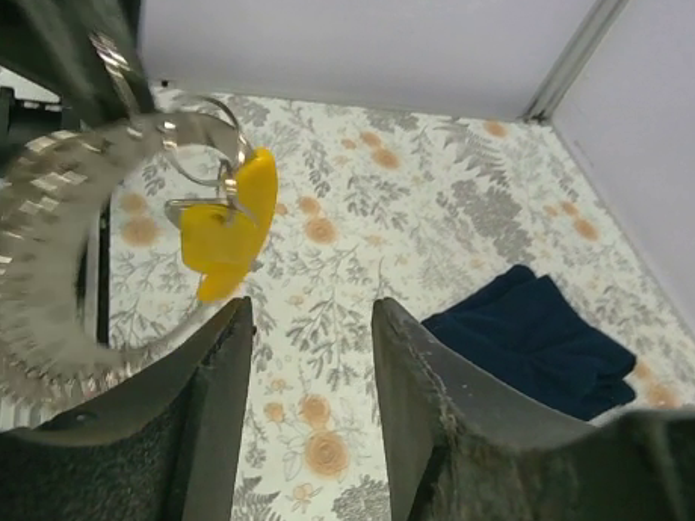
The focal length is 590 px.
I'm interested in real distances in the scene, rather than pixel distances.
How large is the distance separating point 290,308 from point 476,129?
19.16 inches

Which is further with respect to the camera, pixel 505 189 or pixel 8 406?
pixel 505 189

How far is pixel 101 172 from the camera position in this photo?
0.427 feet

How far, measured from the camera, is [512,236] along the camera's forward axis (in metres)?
0.790

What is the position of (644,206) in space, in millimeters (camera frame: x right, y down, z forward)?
(426, -79, 866)

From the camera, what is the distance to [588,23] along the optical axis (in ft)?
3.022

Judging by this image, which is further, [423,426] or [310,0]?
[310,0]

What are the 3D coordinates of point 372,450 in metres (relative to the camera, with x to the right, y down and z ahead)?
(0.022, 0.170, 0.537)

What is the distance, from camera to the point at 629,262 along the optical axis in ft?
2.739

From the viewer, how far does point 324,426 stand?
53.6 centimetres

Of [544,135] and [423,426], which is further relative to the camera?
[544,135]

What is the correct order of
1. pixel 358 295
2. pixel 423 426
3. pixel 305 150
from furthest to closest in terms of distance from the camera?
pixel 305 150 > pixel 358 295 > pixel 423 426

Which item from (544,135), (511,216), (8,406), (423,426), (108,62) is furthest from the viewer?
(544,135)

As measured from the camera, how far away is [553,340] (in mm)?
645

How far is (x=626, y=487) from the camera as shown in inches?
1.46

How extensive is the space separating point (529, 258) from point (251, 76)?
0.469 metres

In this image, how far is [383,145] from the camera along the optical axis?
824 mm

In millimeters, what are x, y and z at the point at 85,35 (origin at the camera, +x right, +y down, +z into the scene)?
(-56, -48, 122)

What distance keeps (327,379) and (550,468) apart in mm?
530

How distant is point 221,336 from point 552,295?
2.083 ft

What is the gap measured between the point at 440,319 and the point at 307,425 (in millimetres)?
182

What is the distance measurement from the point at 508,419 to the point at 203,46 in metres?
0.817

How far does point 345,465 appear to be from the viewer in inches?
20.46
